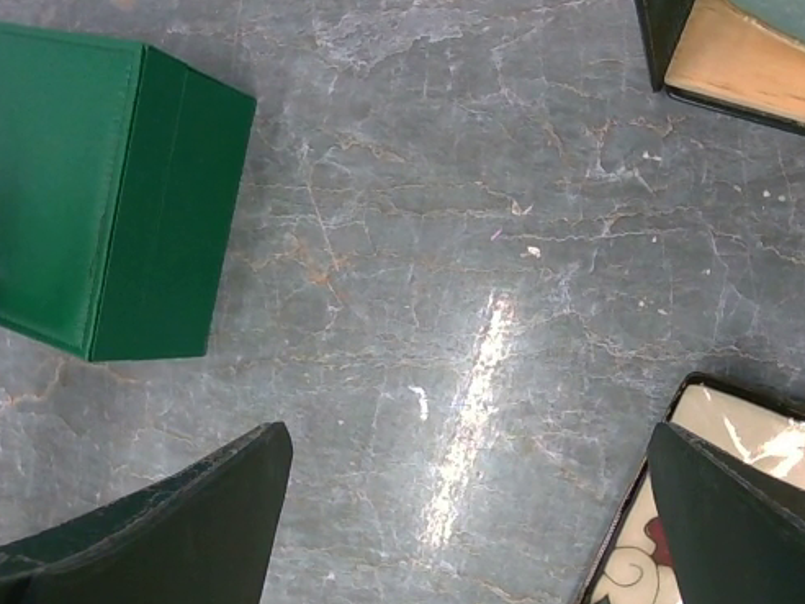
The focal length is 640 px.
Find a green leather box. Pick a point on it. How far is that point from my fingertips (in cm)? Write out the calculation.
Where the fingertips would meet: at (467, 437), depth: about 14.9 cm
Green leather box: at (98, 149), depth: about 33.6 cm
Forward = object depth - fingertip depth = 33.6 - 14.9 = 18.7 cm
Right of the fingertips: about -19.8 cm
Down from the fingertips: about -12.6 cm
Total distance = sqrt(forward^2 + right^2 + down^2) = sqrt(18.7^2 + (-19.8)^2 + (-12.6)^2) = 30.0 cm
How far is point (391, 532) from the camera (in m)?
0.381
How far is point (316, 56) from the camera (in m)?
0.389
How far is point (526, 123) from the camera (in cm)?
34.4
